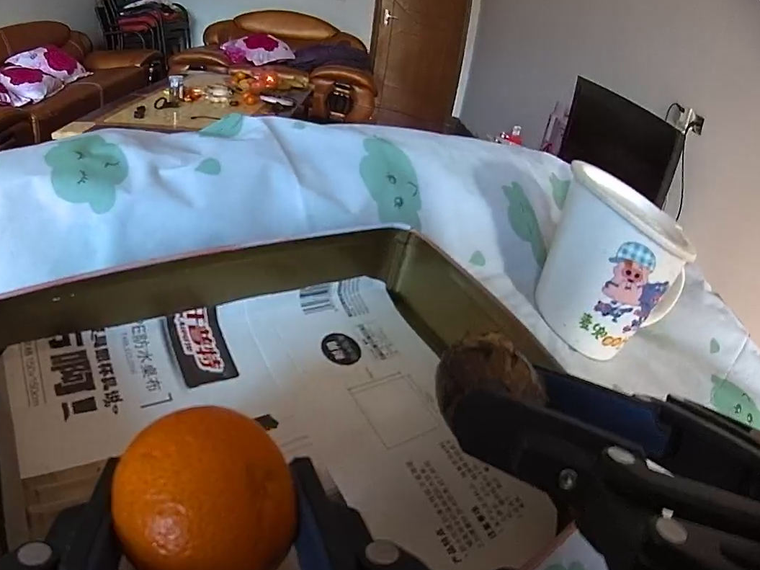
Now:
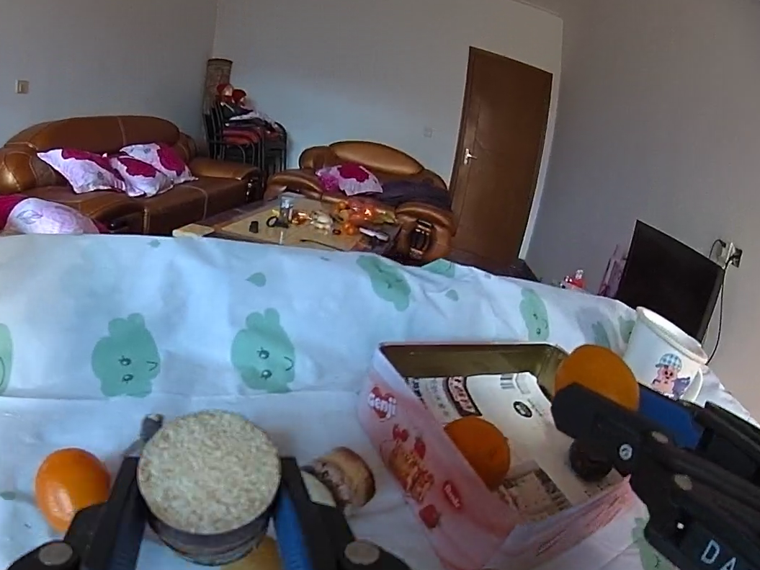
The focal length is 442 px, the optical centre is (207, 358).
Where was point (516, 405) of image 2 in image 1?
[330, 342]
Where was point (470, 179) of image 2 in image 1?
[391, 39]
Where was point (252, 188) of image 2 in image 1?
[154, 72]
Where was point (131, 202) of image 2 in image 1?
[15, 113]
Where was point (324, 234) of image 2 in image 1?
[220, 107]
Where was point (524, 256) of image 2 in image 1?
[457, 114]
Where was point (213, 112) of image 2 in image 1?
[106, 4]
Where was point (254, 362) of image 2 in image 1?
out of view
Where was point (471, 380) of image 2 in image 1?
[229, 309]
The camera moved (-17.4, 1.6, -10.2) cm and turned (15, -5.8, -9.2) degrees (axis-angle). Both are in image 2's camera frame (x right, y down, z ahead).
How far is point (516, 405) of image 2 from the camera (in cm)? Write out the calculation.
Match in image 1: (330, 342)
Lens distortion: too large to triangulate
Depth ≈ 28.6 cm
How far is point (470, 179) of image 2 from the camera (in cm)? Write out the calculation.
Match in image 1: (391, 39)
Lens distortion: too large to triangulate
Depth ≈ 350.8 cm
